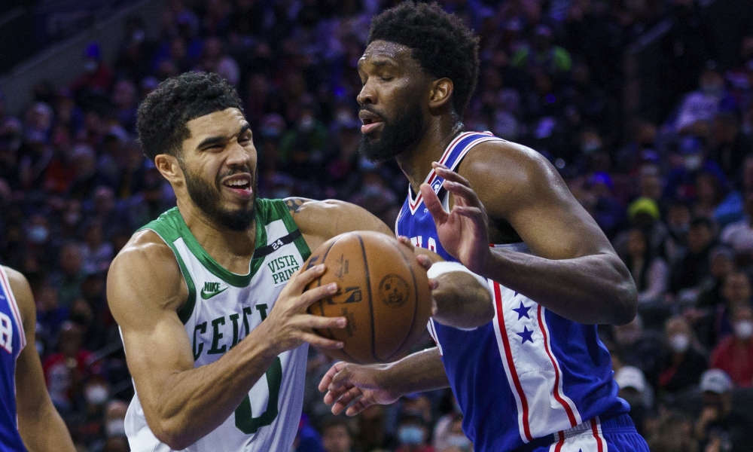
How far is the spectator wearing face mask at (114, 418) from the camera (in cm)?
1531.2
